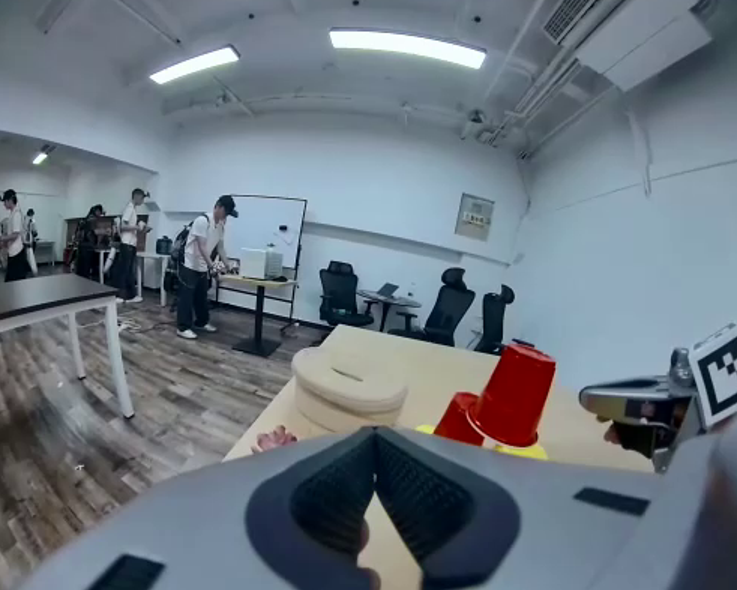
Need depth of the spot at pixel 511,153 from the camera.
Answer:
2.55 metres
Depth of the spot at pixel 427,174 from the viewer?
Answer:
2.71 metres
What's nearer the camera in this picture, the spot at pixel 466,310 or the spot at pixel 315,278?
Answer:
the spot at pixel 466,310
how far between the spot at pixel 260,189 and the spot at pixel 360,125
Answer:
1.63 metres
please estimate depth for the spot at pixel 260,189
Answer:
2.93 metres
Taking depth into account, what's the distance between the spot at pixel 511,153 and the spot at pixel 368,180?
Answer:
1.98 metres
